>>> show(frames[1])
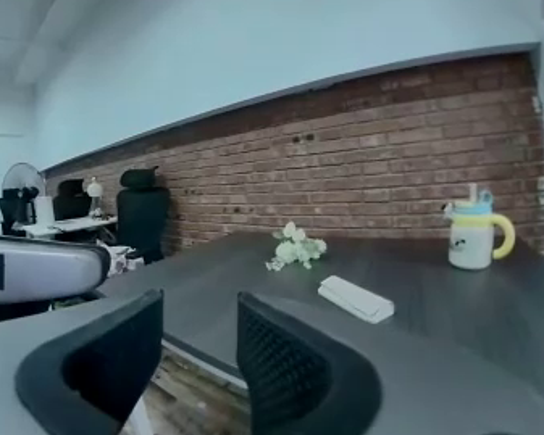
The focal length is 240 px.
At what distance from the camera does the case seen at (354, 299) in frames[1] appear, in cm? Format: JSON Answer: {"answer_cm": 50.8}
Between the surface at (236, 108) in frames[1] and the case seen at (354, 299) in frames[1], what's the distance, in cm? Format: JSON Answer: {"answer_cm": 110.0}
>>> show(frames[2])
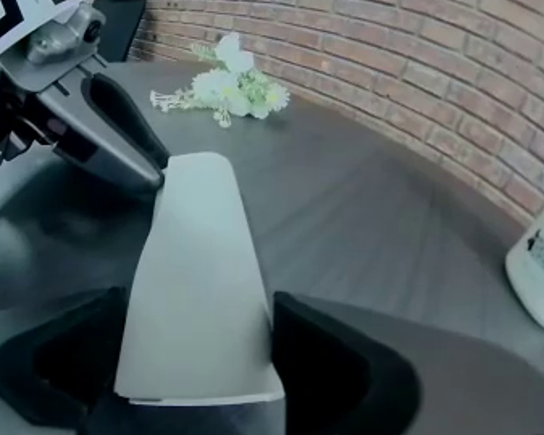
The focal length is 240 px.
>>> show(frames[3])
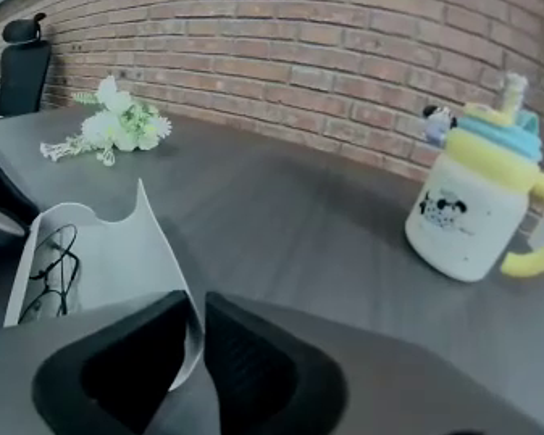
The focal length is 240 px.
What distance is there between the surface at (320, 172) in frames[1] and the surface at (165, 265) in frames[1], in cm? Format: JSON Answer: {"answer_cm": 80.6}
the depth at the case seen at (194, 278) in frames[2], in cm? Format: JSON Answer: {"answer_cm": 10.3}
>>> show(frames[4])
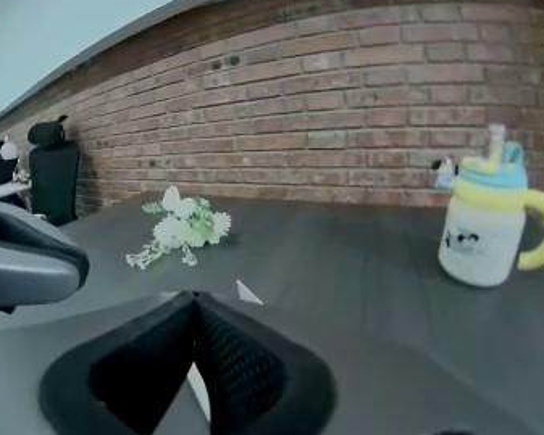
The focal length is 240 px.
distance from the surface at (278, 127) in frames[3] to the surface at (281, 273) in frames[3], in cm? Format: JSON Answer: {"answer_cm": 56.5}
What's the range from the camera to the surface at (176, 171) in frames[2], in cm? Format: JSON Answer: {"answer_cm": 16.1}
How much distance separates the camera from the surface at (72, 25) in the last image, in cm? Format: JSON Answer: {"answer_cm": 66.1}
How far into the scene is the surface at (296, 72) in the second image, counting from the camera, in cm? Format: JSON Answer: {"answer_cm": 70.7}
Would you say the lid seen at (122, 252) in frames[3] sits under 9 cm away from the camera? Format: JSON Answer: {"answer": false}
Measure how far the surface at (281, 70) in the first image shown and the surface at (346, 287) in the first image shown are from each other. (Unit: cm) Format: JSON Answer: {"answer_cm": 94.5}
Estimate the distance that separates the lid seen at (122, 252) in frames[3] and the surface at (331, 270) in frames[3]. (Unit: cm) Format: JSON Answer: {"answer_cm": 18.2}
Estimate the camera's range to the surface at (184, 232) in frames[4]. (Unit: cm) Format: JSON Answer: {"answer_cm": 44.8}
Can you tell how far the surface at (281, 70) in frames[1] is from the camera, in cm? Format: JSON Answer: {"answer_cm": 101.9}
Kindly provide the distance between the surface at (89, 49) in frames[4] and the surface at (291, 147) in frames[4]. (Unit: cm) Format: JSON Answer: {"answer_cm": 98.7}
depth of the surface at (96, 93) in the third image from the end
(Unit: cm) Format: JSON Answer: {"answer_cm": 13.2}
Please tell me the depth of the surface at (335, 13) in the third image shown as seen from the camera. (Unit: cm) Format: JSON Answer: {"answer_cm": 50.8}
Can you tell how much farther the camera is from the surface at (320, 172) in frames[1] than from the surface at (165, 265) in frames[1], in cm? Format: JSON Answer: {"answer_cm": 39.9}
